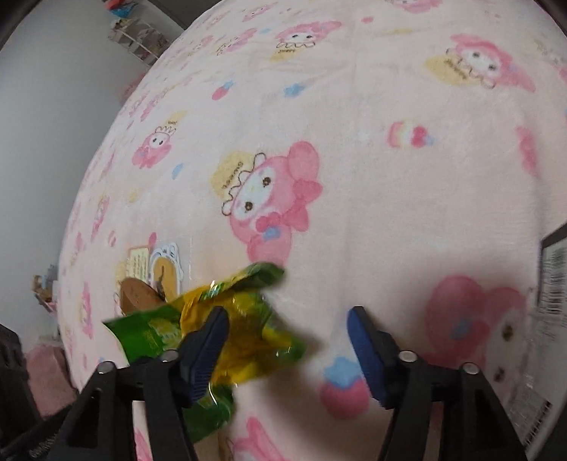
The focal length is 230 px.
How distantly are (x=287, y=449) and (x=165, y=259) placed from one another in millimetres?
170

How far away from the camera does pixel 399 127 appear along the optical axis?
0.116 metres

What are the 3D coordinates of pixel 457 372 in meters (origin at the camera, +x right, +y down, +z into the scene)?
(0.066, 0.052, 0.058)

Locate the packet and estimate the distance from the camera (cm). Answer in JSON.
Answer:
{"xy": [237, 343], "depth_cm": 11.1}

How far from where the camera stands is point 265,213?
0.143m

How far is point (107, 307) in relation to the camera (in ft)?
0.718

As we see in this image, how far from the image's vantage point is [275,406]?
0.102m

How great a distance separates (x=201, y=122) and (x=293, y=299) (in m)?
0.215

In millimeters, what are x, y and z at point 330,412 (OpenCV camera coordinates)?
(23, 89, 88)

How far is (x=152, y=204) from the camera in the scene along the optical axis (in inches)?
8.67

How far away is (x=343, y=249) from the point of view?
113mm

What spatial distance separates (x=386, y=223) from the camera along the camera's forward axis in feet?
0.347

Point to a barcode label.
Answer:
[559,291]

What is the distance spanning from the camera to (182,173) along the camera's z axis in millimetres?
210

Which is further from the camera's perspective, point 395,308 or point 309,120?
point 309,120

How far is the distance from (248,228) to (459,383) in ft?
0.453

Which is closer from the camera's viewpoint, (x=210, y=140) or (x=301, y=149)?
(x=301, y=149)

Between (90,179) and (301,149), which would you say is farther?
(90,179)

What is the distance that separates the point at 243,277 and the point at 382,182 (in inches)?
3.49
